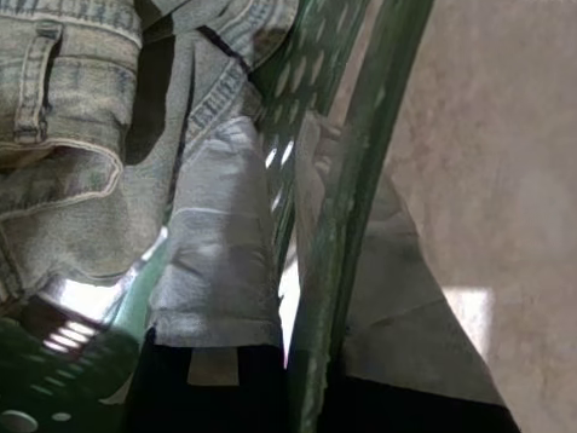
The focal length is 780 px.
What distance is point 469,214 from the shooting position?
476 millimetres

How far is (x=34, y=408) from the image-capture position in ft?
0.927

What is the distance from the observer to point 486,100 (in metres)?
0.463

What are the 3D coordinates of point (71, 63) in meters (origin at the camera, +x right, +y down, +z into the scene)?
(-0.074, -0.052, 0.254)

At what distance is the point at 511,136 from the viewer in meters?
0.467

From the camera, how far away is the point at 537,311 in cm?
48.8

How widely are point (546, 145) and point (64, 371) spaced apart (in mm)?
306

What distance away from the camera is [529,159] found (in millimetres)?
470

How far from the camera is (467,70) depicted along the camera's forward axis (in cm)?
45.9

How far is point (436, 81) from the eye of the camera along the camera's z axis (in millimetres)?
460

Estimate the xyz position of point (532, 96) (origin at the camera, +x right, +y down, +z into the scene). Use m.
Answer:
(0.142, -0.071, 0.462)

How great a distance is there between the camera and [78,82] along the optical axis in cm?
25.3

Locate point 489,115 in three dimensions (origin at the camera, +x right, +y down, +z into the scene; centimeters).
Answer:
(11.7, -6.1, 46.5)
